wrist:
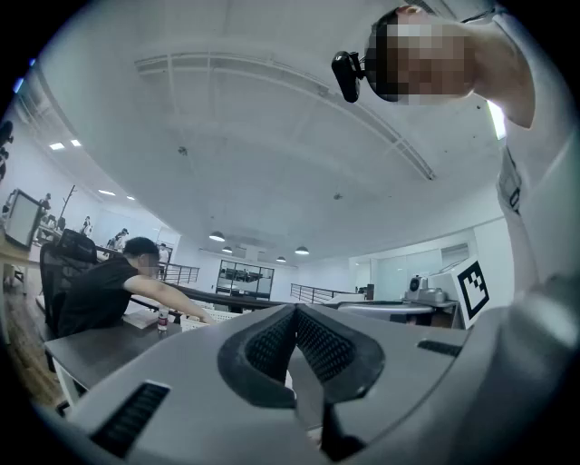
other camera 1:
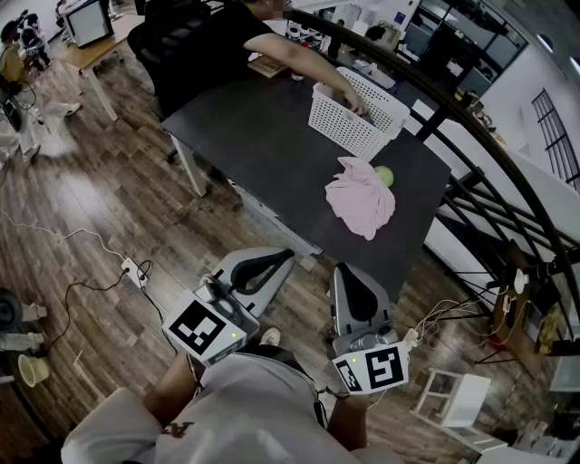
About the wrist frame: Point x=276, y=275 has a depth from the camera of 23.1 feet.
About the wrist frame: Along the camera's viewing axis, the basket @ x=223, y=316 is 2.4 feet out.
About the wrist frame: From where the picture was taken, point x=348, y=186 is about 9.8 feet away.
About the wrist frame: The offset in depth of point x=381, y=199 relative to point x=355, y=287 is -3.5 feet.
